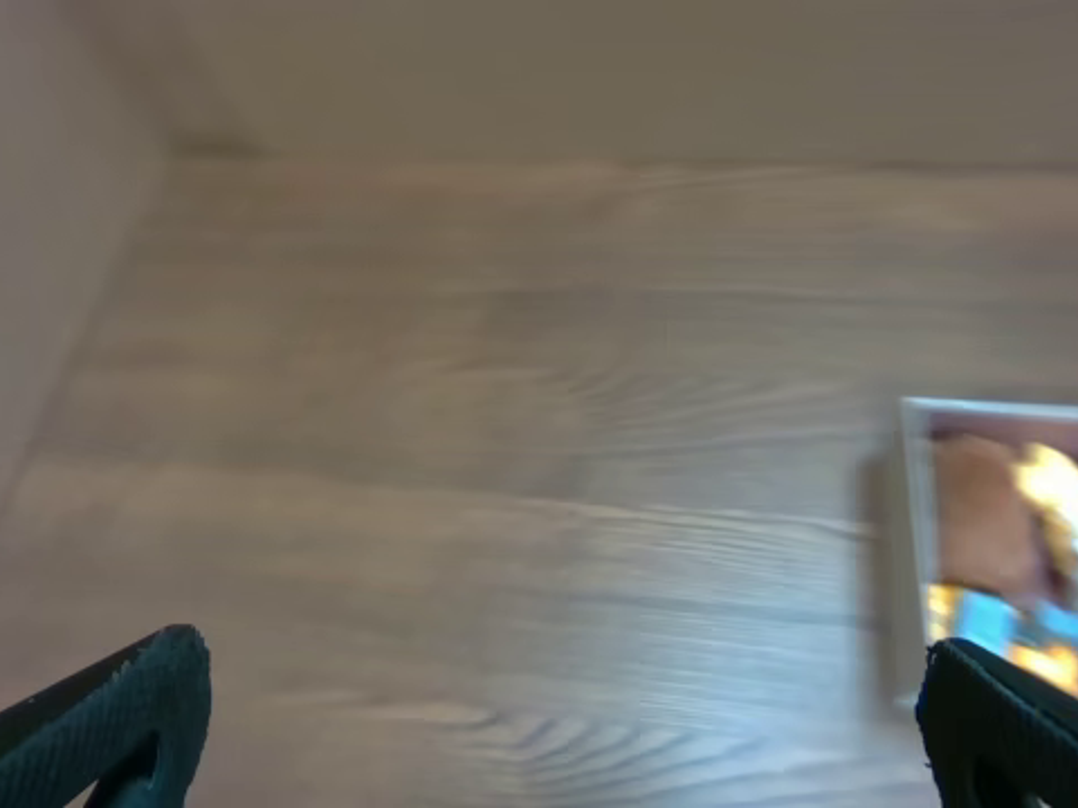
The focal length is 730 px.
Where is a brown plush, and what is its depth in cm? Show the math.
Location: (989, 553)
Edge pixels: (986, 441), (993, 592)
Apparent size = sqrt((993 - 986)^2 + (592 - 441)^2) = 151 px
True size ≈ 9.9 cm
Distance = focal length * true size / apparent size = 730 * 9.9 / 151 = 47.9 cm
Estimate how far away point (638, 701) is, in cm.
51.1
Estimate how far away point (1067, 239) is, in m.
0.657
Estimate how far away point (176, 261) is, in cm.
72.9
